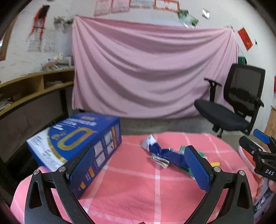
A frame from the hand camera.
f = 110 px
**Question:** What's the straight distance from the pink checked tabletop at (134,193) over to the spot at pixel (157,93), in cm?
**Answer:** It comes to 89.7 centimetres.

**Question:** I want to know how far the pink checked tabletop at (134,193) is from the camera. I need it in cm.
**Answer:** I'd say 13.7 centimetres.

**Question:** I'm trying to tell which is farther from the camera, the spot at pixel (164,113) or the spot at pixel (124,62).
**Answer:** The spot at pixel (164,113) is farther.

